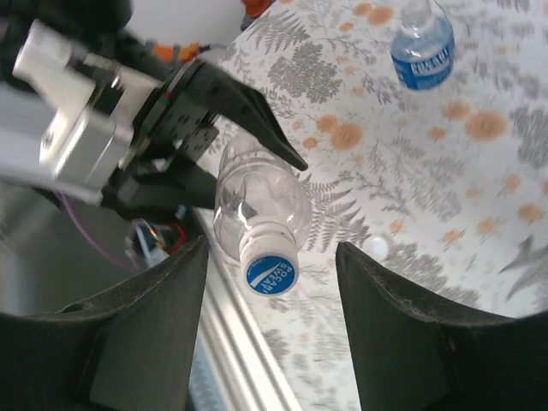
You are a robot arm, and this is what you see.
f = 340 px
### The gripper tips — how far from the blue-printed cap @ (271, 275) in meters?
0.025 m

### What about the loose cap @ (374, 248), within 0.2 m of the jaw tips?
no

